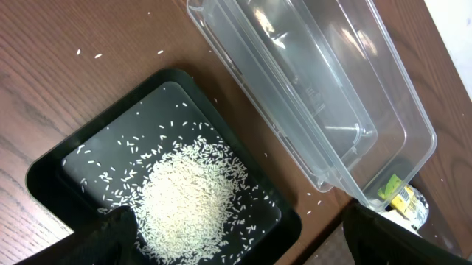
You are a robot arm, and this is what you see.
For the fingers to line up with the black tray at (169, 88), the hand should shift 0.081 m left.
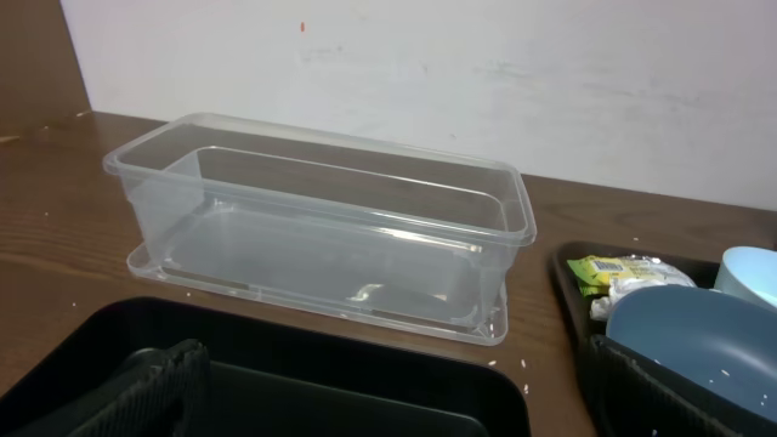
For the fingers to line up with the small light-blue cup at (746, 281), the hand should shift 0.316 m right.
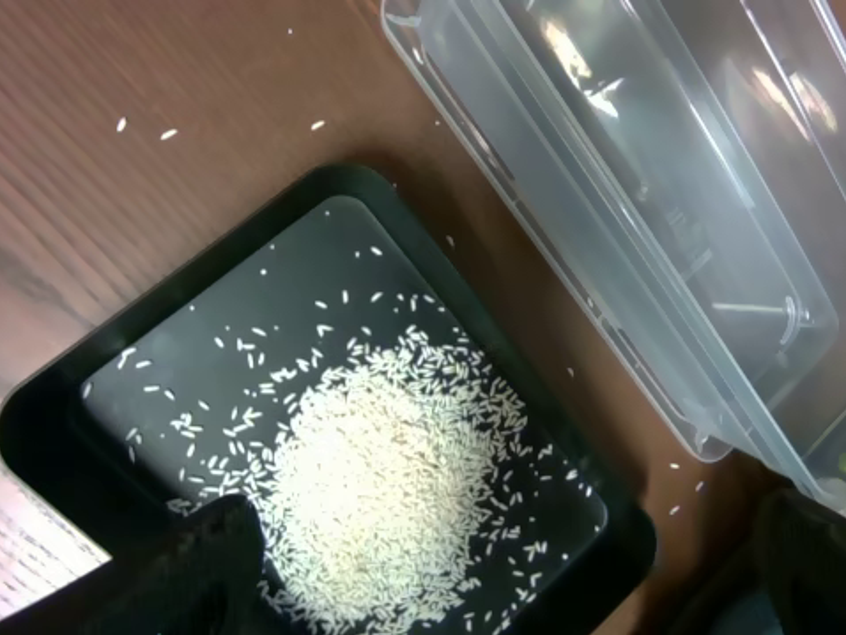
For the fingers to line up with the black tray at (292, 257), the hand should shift 0.103 m left.
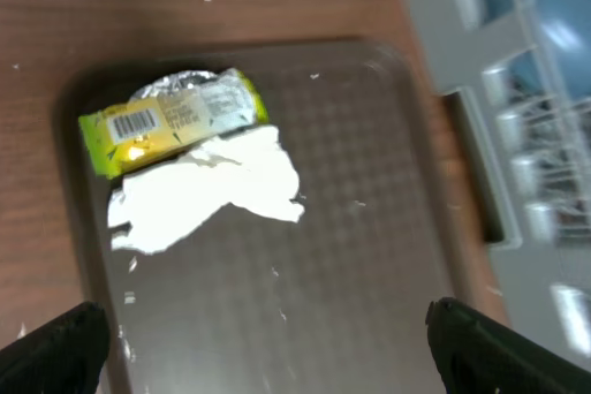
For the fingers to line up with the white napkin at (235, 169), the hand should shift 0.021 m left.
